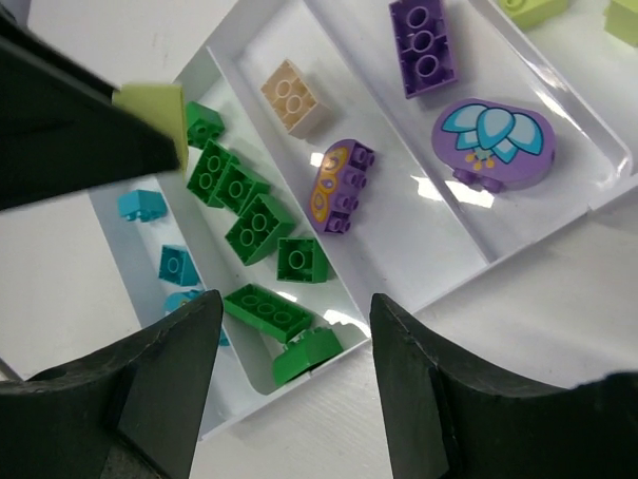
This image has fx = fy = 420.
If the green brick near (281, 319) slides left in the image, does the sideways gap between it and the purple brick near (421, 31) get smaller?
no
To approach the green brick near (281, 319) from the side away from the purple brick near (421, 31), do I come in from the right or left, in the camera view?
left
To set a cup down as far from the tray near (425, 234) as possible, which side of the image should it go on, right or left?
left
